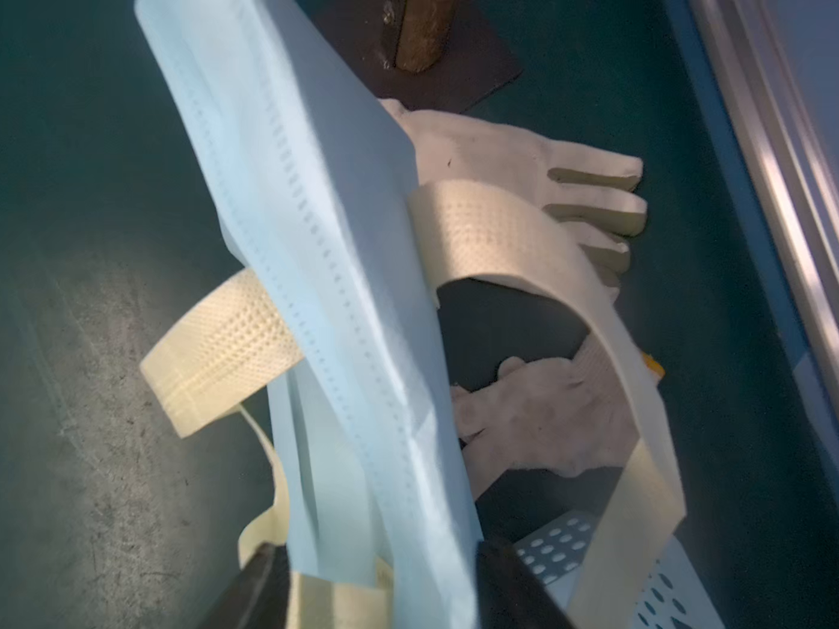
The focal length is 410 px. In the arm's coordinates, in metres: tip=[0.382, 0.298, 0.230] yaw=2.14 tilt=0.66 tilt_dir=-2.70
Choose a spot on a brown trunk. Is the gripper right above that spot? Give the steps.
Brown trunk: pixel (423, 58)
Spot straight below the gripper: (376, 569)
Gap right in the picture ≈ 0.058 m
Gap up in the picture ≈ 0.319 m
Picture right, in the arm's axes = (cos(yaw), sin(yaw)) = (cos(2.14), sin(2.14)) = (-0.539, 0.842)
Picture up, in the arm's axes = (-sin(yaw), cos(yaw)) = (-0.842, -0.539)
Move = gap right · picture right + gap up · picture up = 0.058 · (-0.539, 0.842) + 0.319 · (-0.842, -0.539) = (-0.300, -0.123) m
New position = tip + move = (0.382, 0.298) + (-0.300, -0.123) = (0.082, 0.175) m
Length of the move = √((-0.300)² + (-0.123)²) = 0.324 m
Lined up (within 0.02 m)? 0.324 ≥ 0.02, so no
